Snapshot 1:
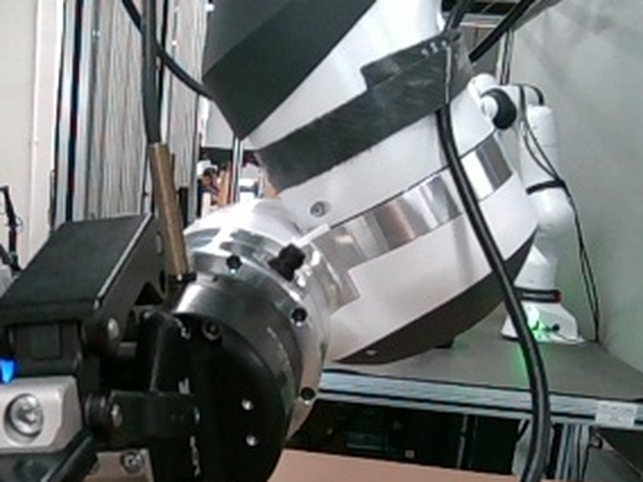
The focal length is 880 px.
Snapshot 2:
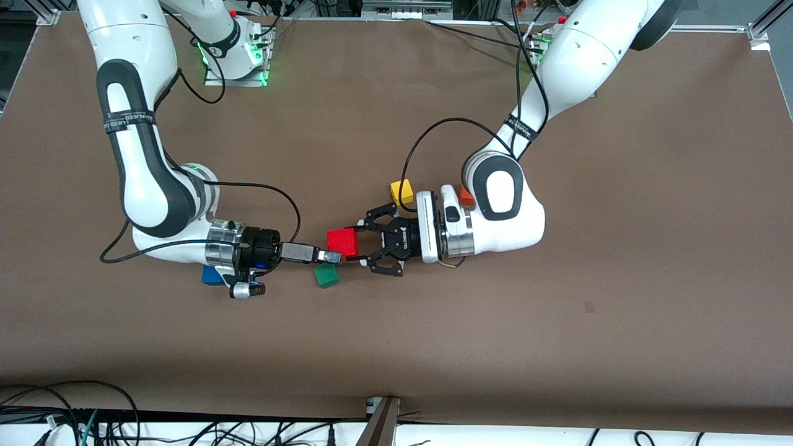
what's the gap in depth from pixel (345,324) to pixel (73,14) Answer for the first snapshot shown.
around 91.8 cm

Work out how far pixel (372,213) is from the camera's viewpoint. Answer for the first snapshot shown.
around 33.7 cm

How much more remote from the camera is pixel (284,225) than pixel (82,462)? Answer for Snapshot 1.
around 15.8 cm

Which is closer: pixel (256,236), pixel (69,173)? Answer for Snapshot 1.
pixel (256,236)

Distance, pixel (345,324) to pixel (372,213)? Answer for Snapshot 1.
around 4.3 cm

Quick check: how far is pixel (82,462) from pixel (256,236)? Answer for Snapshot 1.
around 15.4 cm

